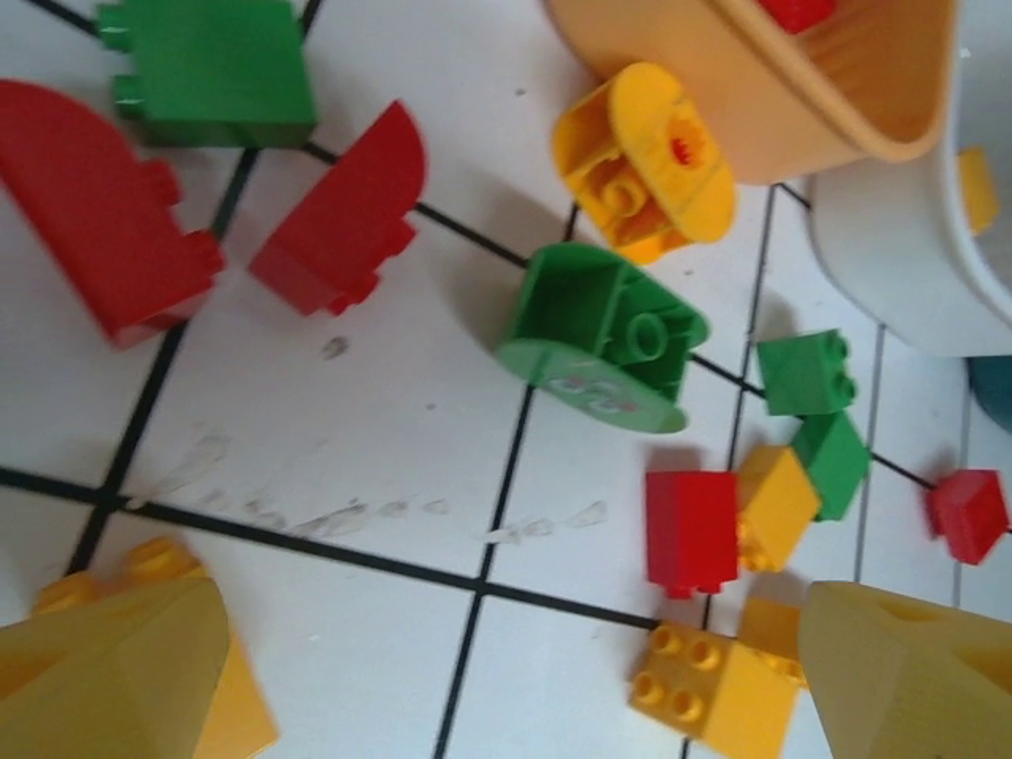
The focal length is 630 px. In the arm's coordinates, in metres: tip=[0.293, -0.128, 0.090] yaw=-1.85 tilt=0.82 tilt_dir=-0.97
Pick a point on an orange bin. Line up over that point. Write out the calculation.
Orange bin: pixel (879, 48)
Going straight down, the gripper lands at: (332, 551)
Error right in the image ~ 0.209 m
Error up in the image ~ 0.196 m
Image right, in the arm's axes = (cos(yaw), sin(yaw)) = (cos(-1.85), sin(-1.85)) = (-0.276, -0.961)
Image up, in the arm's axes = (-sin(yaw), cos(yaw)) = (0.961, -0.276)
Move = error right * image right + error up * image up = 0.209 * (-0.276, -0.961) + 0.196 * (0.961, -0.276) = (0.131, -0.255) m
Target = tip + move = (0.293, -0.128) + (0.131, -0.255) = (0.424, -0.383) m
Length of the move = sqrt(0.131**2 + (-0.255)**2) = 0.287 m
Already lined up (within 0.02 m)? 0.287 >= 0.02, so no
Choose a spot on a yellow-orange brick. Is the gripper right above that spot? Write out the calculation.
Yellow-orange brick: pixel (704, 683)
Going straight down, the gripper lands at: (332, 551)
Error right in the image ~ 0.109 m
Error up in the image ~ -0.045 m
Image right, in the arm's axes = (cos(yaw), sin(yaw)) = (cos(-1.85), sin(-1.85)) = (-0.276, -0.961)
Image up, in the arm's axes = (-sin(yaw), cos(yaw)) = (0.961, -0.276)
Move = error right * image right + error up * image up = 0.109 * (-0.276, -0.961) + (-0.045) * (0.961, -0.276) = (-0.073, -0.092) m
Target = tip + move = (0.293, -0.128) + (-0.073, -0.092) = (0.220, -0.220) m
Length of the move = sqrt((-0.073)**2 + (-0.092)**2) = 0.117 m
Lined up (within 0.02 m)? 0.117 >= 0.02, so no
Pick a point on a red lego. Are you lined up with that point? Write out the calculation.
Red lego: pixel (321, 260)
Going straight down, the gripper lands at: (332, 551)
Error right in the image ~ -0.016 m
Error up in the image ~ 0.066 m
Image right, in the arm's axes = (cos(yaw), sin(yaw)) = (cos(-1.85), sin(-1.85)) = (-0.276, -0.961)
Image up, in the arm's axes = (-sin(yaw), cos(yaw)) = (0.961, -0.276)
Move = error right * image right + error up * image up = -0.016 * (-0.276, -0.961) + 0.066 * (0.961, -0.276) = (0.068, -0.003) m
Target = tip + move = (0.293, -0.128) + (0.068, -0.003) = (0.361, -0.131) m
Length of the move = sqrt(0.068**2 + (-0.003)**2) = 0.068 m
Lined up (within 0.02 m)? 0.068 >= 0.02, so no
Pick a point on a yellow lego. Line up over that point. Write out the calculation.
Yellow lego: pixel (641, 165)
Going straight down, the gripper lands at: (332, 551)
Error right in the image ~ 0.079 m
Error up in the image ~ 0.113 m
Image right, in the arm's axes = (cos(yaw), sin(yaw)) = (cos(-1.85), sin(-1.85)) = (-0.276, -0.961)
Image up, in the arm's axes = (-sin(yaw), cos(yaw)) = (0.961, -0.276)
Move = error right * image right + error up * image up = 0.079 * (-0.276, -0.961) + 0.113 * (0.961, -0.276) = (0.087, -0.107) m
Target = tip + move = (0.293, -0.128) + (0.087, -0.107) = (0.380, -0.235) m
Length of the move = sqrt(0.087**2 + (-0.107)**2) = 0.138 m
Already lined up (within 0.02 m)? 0.138 >= 0.02, so no
